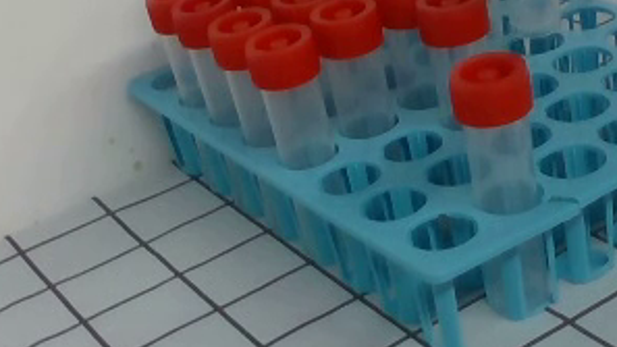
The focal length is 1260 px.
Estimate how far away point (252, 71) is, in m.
0.520
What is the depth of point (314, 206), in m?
0.516
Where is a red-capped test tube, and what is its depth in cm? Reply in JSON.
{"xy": [347, 25], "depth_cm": 51.8}
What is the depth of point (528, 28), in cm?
58.6
